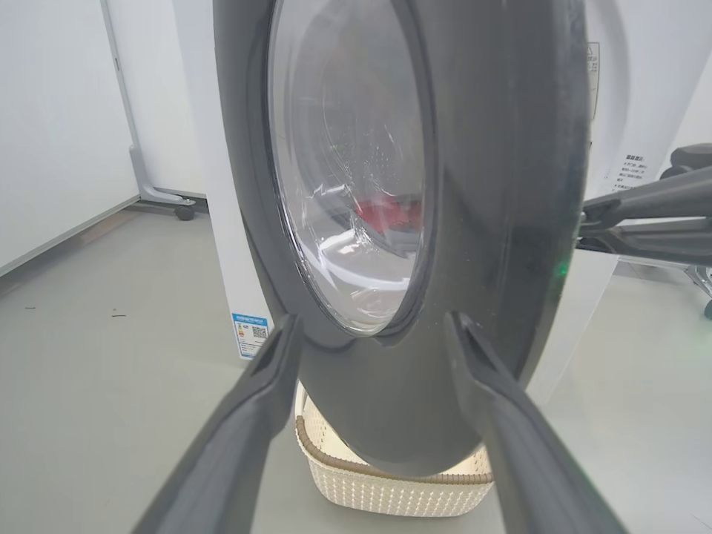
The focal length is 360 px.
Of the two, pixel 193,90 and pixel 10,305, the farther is pixel 10,305.
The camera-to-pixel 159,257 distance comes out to 104.4 centimeters.
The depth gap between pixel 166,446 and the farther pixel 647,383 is 16.6 centimeters.
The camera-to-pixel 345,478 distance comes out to 39.7 centimeters.
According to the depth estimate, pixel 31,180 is 87.1 centimeters from the camera.
